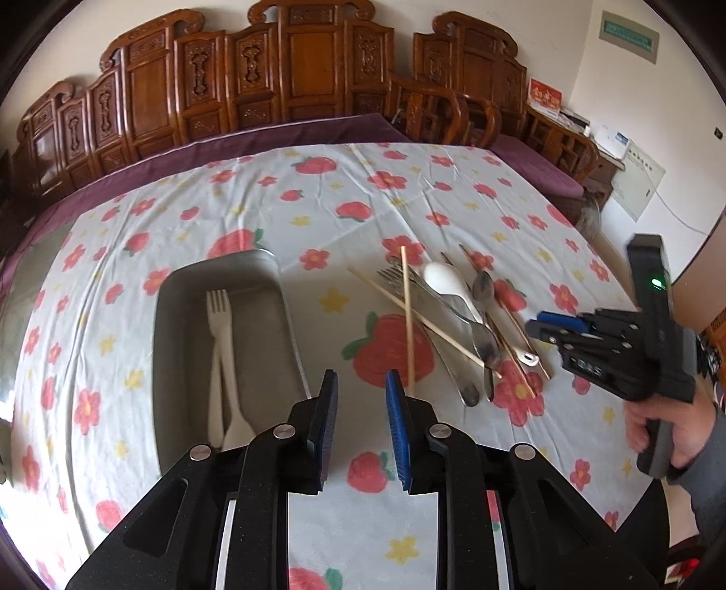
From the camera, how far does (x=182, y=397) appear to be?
8.02 inches

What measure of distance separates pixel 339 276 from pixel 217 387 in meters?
0.174

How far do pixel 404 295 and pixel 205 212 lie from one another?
32.9cm

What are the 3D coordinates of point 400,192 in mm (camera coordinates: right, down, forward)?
(62, -191, 427)

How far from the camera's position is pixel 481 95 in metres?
1.013

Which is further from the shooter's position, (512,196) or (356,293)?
(512,196)

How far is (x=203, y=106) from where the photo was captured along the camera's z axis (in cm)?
77.0

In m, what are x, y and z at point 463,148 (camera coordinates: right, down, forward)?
(0.261, -0.416, 0.604)

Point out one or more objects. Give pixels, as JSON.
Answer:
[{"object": "grey sleeve", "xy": [709, 472]}]

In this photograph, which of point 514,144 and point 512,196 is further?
point 514,144

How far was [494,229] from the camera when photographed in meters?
0.395

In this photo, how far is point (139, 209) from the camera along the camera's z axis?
0.376 meters

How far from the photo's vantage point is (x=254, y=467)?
6.1 cm

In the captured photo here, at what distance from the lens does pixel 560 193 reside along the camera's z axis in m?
0.840

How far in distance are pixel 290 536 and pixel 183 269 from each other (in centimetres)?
25.5

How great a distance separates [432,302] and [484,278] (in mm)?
65

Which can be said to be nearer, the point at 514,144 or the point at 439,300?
the point at 439,300

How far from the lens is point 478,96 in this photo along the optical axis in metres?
0.634
